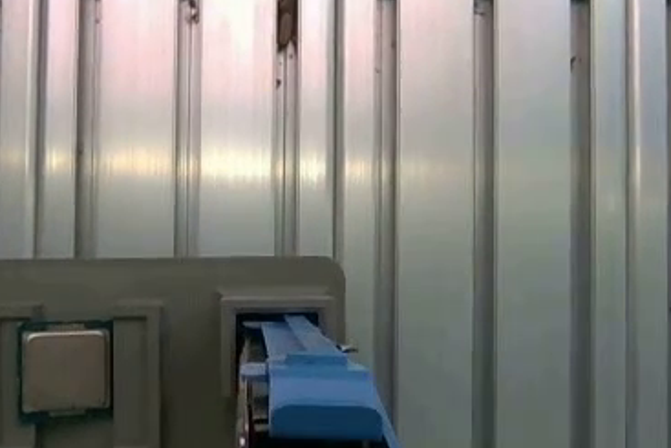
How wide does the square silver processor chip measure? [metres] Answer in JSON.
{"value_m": 0.031}
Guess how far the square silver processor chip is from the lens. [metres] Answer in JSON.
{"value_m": 0.270}
